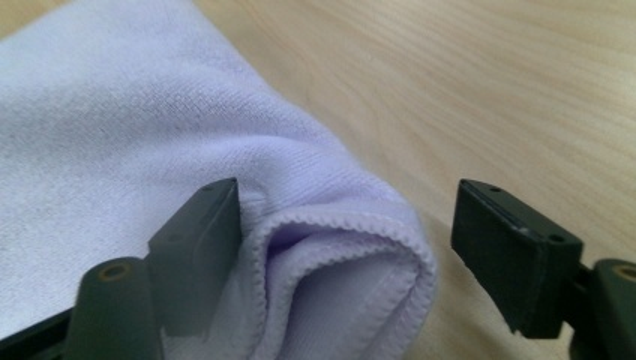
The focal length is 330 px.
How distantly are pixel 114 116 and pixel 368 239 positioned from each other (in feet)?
0.371

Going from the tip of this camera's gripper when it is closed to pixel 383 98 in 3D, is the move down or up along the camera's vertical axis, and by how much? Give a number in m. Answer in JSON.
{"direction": "up", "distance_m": 0.043}

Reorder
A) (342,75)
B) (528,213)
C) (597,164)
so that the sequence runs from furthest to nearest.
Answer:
(342,75)
(597,164)
(528,213)

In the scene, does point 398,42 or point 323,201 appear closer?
point 323,201

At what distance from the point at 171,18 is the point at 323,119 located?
3.80 inches

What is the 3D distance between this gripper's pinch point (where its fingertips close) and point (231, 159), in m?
0.042

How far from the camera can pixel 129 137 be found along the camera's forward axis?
134 mm

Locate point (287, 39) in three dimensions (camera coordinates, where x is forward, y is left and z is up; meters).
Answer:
(0.171, 0.016, 0.073)

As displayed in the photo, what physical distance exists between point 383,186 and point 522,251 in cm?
3.8

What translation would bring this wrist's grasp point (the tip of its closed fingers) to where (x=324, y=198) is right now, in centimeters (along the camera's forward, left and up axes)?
(-2.0, 0.7, 0.1)

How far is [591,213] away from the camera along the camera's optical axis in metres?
0.114

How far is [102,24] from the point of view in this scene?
0.161 meters

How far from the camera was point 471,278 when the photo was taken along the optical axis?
0.362ft

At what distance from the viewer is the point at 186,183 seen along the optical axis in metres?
0.127

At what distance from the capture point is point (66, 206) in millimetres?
127

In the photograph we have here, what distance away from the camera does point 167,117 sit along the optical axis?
0.427 ft

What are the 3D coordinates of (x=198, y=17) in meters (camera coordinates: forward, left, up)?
(0.171, 0.063, 0.086)

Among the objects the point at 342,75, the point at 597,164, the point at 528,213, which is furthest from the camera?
the point at 342,75

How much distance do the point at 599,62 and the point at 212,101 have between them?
0.540 ft

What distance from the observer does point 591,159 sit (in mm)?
122

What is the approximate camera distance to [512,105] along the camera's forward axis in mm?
137

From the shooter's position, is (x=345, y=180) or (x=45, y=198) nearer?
(x=345, y=180)

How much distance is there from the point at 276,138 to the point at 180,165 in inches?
1.66

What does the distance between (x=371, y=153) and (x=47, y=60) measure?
0.490 feet

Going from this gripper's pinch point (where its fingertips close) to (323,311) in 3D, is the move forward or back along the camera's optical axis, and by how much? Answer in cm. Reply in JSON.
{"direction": "back", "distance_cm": 2.5}

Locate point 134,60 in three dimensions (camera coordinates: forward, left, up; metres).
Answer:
(0.141, 0.080, 0.052)
